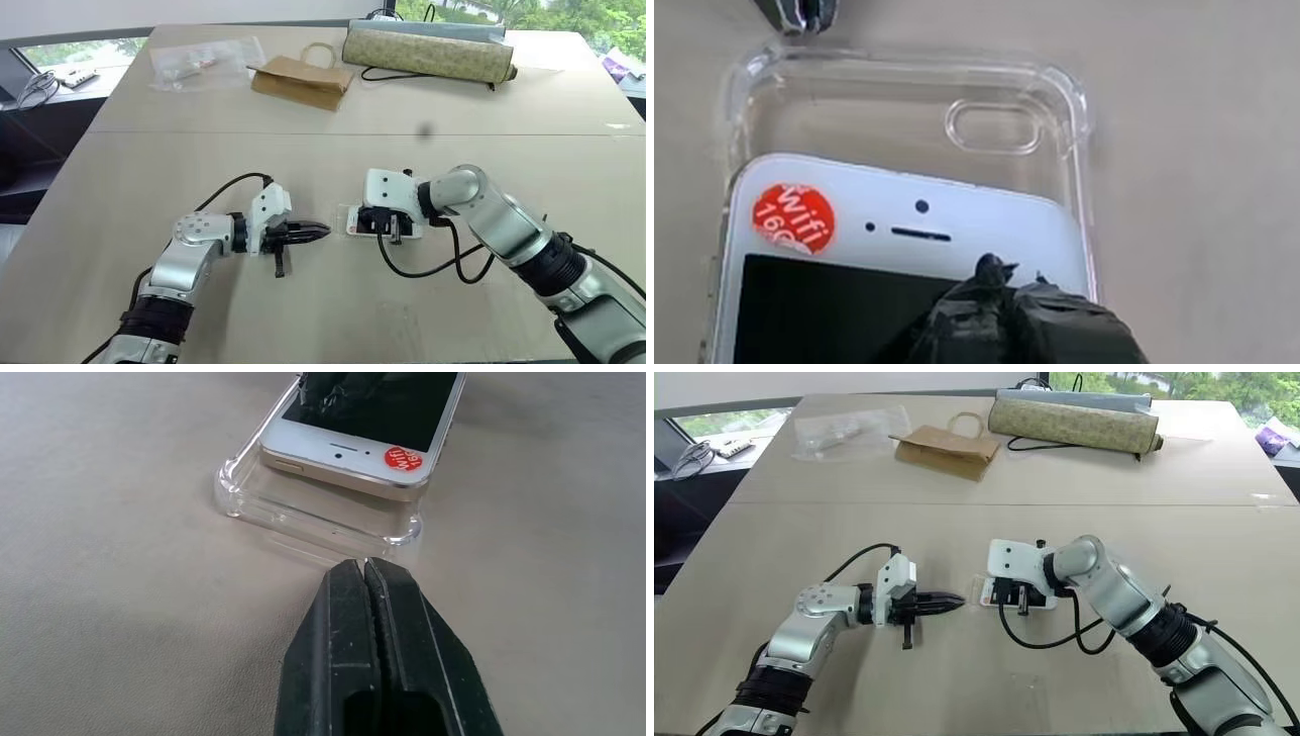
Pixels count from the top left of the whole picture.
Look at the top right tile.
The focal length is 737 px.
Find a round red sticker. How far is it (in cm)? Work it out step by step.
Pixel: (794, 216)
Opposite edges: (754, 203), (834, 226)
Apparent size = √((834 - 754)² + (226 - 203)²) = 83 px
Real size ≈ 1.1 cm
Depth = focal length × real size / apparent size = 737 × 1.1 / 83 = 9.8 cm
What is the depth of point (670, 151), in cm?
10.9
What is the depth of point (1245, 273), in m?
0.12
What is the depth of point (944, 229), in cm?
10.4
